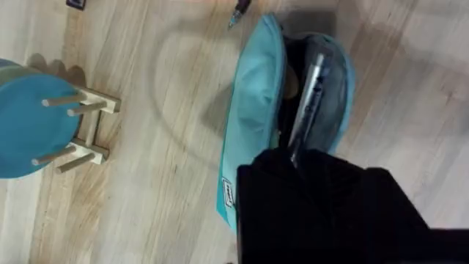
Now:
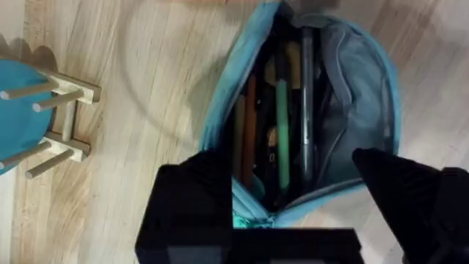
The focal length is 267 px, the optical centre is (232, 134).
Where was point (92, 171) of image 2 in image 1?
[109, 174]
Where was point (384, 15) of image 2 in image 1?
[360, 38]
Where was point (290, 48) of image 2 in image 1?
moved
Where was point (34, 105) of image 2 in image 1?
[69, 111]
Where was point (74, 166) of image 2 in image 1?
[94, 168]
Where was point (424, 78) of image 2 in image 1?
[399, 91]
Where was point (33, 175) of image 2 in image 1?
[61, 171]
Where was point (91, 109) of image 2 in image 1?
[112, 118]
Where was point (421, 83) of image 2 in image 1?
[397, 96]
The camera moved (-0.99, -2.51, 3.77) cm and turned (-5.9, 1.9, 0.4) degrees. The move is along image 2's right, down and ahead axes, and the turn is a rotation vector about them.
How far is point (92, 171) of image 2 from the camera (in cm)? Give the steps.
Match in image 1: (109, 174)
Lens distortion: small
Without the rotation = (109, 174) rotated by (5.9, -1.9, -0.4) degrees = (100, 148)
Parallax in y = 148 - 171 = -23 px
Pixels from centre = 148 - 134 = 14 px
Depth = (focal length × move down - pixels from centre × move ahead) / parallax = (267 × (-2.51) - 14 × 3.77) / (-23) = (-670.17 - 52.78) / (-23) = -722.95 / (-23) = 31.4 cm
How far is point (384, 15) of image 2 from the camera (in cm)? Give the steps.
Match in image 1: (360, 38)
Lens distortion: small
Without the rotation = (360, 38) rotated by (5.9, -1.9, -0.4) degrees = (354, 7)
Parallax in x = 354 - 384 = -30 px
Pixels from centre = 354 - 232 = 122 px
Depth = (focal length × move right - pixels from centre × move ahead) / parallax = (267 × (-0.99) - 122 × 3.77) / (-30) = (-264.33 - 459.94) / (-30) = -724.27 / (-30) = 24.1 cm
